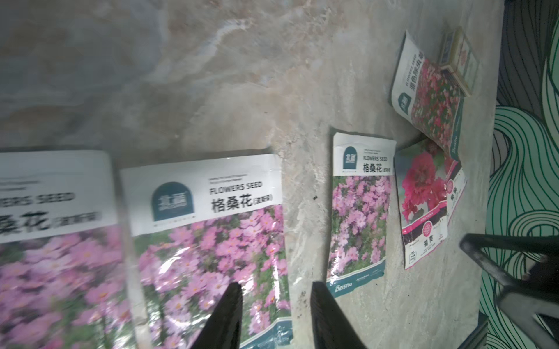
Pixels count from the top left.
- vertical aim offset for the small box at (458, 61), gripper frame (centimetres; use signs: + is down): -10
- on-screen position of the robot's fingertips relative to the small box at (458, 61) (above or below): below
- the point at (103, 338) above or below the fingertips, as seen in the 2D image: below
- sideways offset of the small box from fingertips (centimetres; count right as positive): 28
